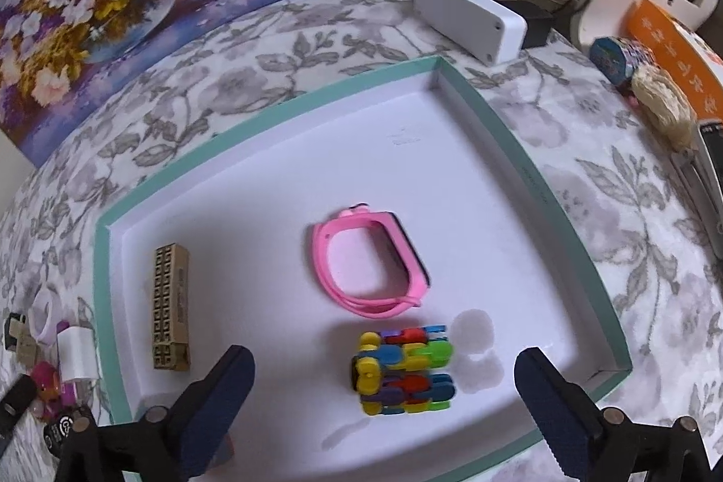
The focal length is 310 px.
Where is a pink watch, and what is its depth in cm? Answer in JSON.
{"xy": [354, 217], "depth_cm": 16.3}
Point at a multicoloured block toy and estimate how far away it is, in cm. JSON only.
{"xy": [391, 378], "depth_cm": 12.1}
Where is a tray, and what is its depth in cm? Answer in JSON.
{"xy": [405, 139], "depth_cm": 19.6}
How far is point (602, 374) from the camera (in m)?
0.13
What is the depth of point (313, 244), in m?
0.18
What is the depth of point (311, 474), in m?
0.14
